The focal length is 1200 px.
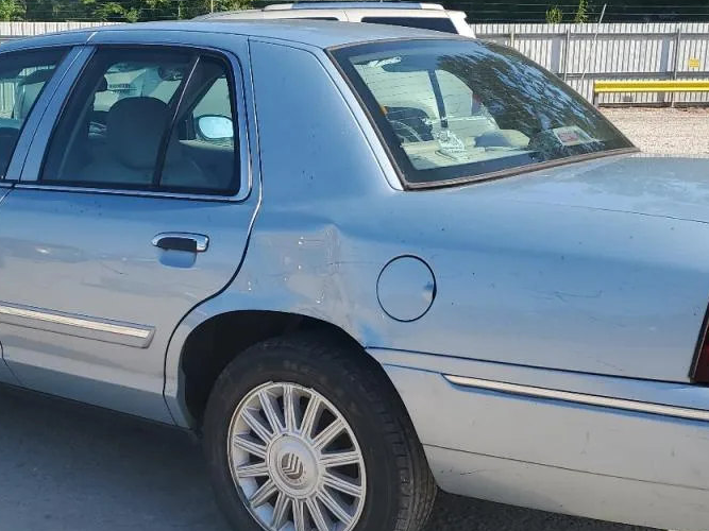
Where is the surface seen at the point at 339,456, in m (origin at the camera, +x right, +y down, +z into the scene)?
(-0.04, 0.56, 3.50)

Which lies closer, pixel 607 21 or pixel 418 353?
pixel 418 353

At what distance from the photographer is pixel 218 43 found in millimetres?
4004

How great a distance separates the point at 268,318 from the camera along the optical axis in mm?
3687

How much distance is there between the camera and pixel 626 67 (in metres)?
26.0

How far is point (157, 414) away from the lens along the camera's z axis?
4.01m

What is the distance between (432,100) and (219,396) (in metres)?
1.16

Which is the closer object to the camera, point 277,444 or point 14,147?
point 277,444

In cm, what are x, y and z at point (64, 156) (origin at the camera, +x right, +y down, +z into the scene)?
(-102, -38, 421)

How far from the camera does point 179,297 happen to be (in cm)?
374

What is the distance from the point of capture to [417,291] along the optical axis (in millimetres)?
3263

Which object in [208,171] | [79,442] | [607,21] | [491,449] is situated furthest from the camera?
[607,21]

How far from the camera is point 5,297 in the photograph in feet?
13.8

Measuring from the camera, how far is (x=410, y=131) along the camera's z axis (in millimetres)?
3681

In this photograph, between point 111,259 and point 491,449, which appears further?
point 111,259

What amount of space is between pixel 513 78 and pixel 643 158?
57 centimetres

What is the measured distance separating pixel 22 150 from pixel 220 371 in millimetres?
1137

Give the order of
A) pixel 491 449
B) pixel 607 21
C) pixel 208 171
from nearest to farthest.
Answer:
pixel 491 449, pixel 208 171, pixel 607 21

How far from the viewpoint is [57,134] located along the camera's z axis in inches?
167

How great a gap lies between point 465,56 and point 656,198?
4.07ft

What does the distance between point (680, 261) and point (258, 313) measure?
1.33 meters

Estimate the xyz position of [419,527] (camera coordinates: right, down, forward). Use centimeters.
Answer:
(19, 76, 347)

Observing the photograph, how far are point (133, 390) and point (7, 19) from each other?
87.3 feet
